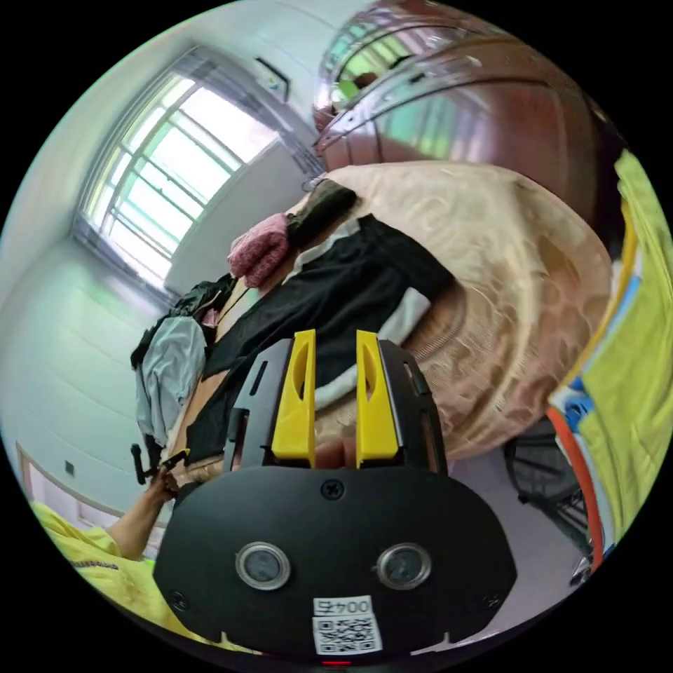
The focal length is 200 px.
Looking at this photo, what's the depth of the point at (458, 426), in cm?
23.8 cm
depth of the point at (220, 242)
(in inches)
92.3 in
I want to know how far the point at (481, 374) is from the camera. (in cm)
21.6 cm
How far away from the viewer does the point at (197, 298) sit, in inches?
47.3 in
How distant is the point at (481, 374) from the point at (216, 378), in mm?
886 mm
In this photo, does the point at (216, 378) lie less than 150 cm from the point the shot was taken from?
Yes
